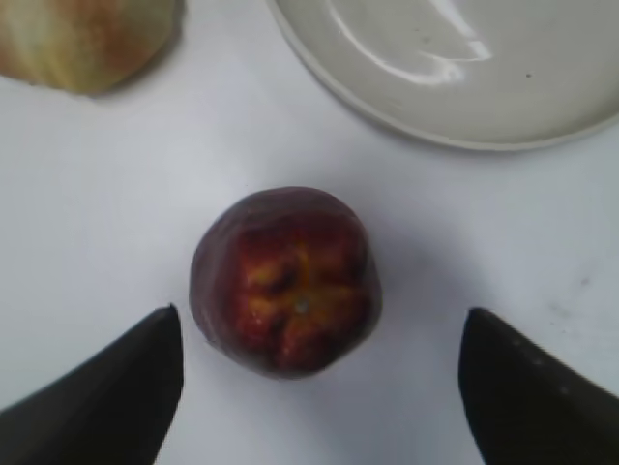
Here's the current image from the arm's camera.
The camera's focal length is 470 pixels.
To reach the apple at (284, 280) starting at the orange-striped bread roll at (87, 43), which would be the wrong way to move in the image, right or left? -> left
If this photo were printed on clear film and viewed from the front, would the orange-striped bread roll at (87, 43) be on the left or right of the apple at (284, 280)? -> left
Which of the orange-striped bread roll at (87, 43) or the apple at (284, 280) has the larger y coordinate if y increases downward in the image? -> the apple
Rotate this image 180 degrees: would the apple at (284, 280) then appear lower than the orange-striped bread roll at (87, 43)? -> no
